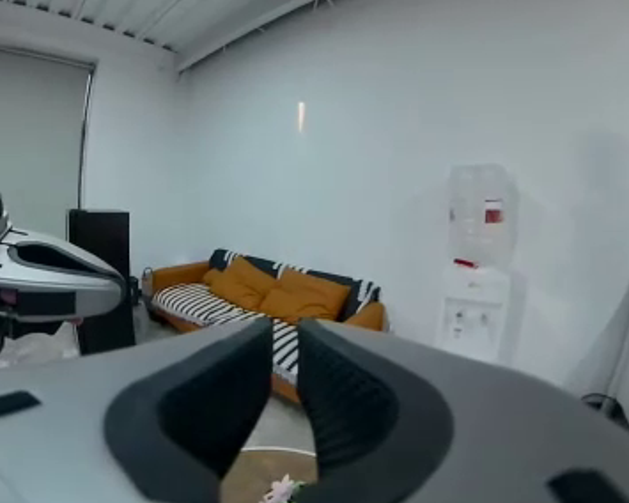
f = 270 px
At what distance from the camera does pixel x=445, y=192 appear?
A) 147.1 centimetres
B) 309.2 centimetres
A
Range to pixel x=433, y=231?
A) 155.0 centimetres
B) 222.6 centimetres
A
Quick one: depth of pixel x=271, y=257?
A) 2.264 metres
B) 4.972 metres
A
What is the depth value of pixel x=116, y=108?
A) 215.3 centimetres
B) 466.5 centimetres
A
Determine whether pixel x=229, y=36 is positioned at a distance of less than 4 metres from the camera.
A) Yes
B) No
A
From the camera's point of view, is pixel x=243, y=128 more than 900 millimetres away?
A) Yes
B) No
A
